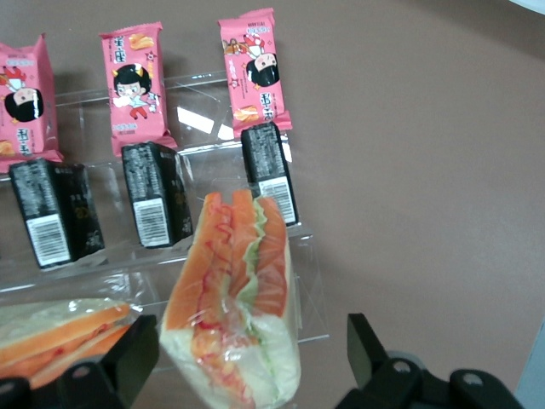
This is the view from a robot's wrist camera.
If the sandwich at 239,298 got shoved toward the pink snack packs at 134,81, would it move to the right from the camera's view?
No.
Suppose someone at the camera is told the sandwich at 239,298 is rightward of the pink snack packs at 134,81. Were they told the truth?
Yes.
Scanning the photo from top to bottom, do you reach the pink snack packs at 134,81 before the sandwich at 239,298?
Yes.
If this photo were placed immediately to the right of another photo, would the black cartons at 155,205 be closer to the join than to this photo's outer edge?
Yes.
